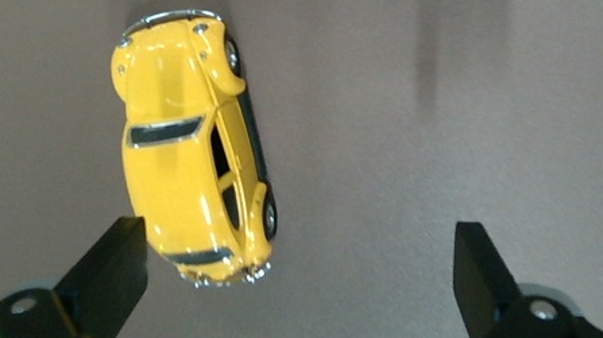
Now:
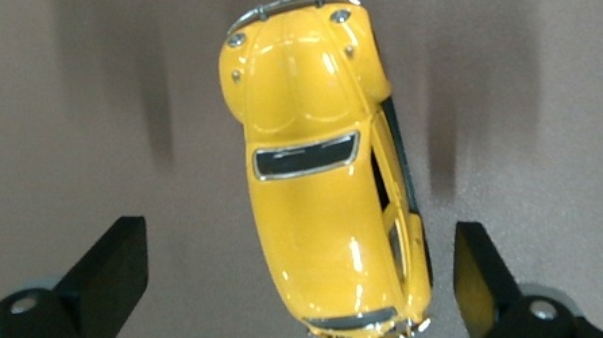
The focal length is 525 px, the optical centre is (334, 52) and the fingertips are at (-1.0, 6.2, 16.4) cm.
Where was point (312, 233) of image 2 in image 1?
[165, 188]
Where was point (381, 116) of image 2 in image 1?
[232, 103]
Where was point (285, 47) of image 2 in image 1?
[157, 50]
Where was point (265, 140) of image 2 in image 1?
[138, 118]
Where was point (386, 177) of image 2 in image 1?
[228, 150]
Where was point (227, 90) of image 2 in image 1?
[115, 79]
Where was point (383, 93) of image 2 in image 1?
[232, 87]
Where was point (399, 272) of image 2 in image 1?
[234, 222]
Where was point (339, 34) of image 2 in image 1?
[198, 42]
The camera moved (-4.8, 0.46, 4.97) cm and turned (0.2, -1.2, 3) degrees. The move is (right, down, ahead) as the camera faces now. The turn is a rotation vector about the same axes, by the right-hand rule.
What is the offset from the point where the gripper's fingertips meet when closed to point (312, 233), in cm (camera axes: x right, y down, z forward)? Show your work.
Same point in image 1: (165, 188)
Lens distortion: small
With the camera's turn undone = (165, 188) rotated by (-0.2, 1.2, -3) degrees = (184, 197)
Shift in x = 184 - 312 = -128 px
Pixels from centre = 184 - 334 = -150 px
Depth = (focal length * move right - pixels from centre * move ahead) / shift = (525 * (-4.8) - (-150) * 4.97) / (-128) = (-2520 - (-745.5)) / (-128) = -1774.5 / (-128) = 13.9 cm
Right of the camera = (x - centre x) * depth / focal length = (312 - 334) * 13.9 / 525 = -0.6 cm
Down from the camera = (y - centre y) * depth / focal length = (233 - 52) * 13.9 / 525 = 4.8 cm
From the fingertips = (right, down, depth) - fingertips = (-0.6, 4.8, 13.9) - (-1.0, 6.2, 16.4) = (0.4, -1.4, -2.5) cm
Between the fingers? maybe
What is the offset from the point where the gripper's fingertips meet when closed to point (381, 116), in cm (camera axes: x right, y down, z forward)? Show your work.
Same point in image 1: (232, 103)
Lens distortion: small
With the camera's turn undone = (232, 103) rotated by (-0.2, 1.2, -3) degrees = (246, 110)
Shift in x = 246 - 381 = -135 px
Pixels from centre = 246 - 334 = -88 px
Depth = (focal length * move right - pixels from centre * move ahead) / shift = (525 * (-4.8) - (-88) * 4.97) / (-135) = (-2520 - (-437.36)) / (-135) = -2082.64 / (-135) = 15.4 cm
Right of the camera = (x - centre x) * depth / focal length = (381 - 334) * 15.4 / 525 = 1.4 cm
Down from the camera = (y - centre y) * depth / focal length = (116 - 52) * 15.4 / 525 = 1.9 cm
From the fingertips = (right, down, depth) - fingertips = (1.4, 1.9, 15.4) - (-1.0, 6.2, 16.4) = (2.4, -4.3, -1.0) cm
Between the fingers? no
